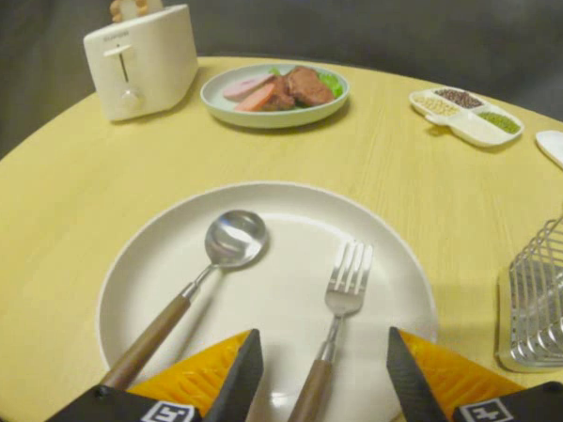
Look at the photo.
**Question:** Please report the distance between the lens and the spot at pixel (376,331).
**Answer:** 17.8 cm.

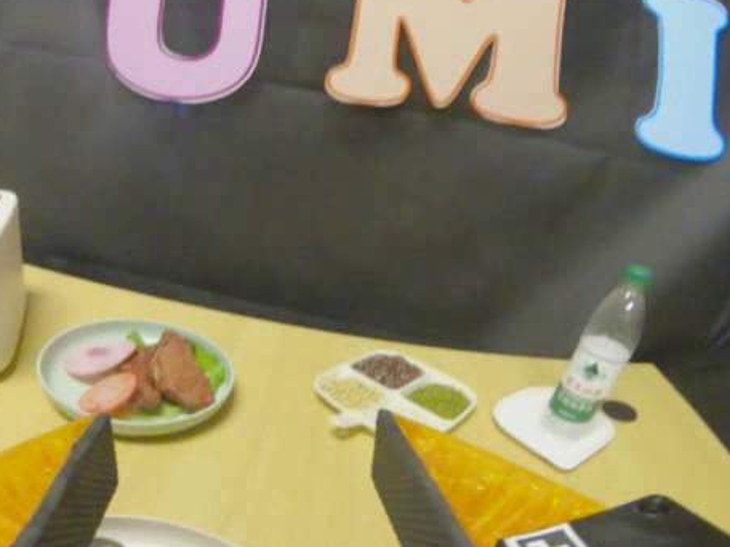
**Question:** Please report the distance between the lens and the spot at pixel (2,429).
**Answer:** 38.7 cm.

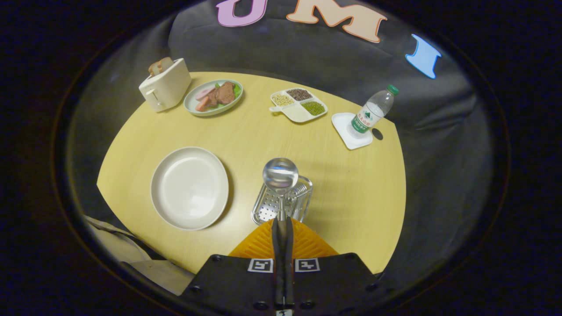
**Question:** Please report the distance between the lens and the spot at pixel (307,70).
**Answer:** 48.4 cm.

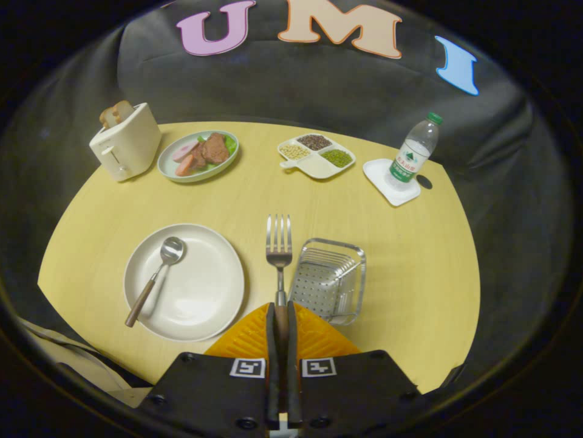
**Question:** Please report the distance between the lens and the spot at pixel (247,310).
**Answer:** 26.3 cm.

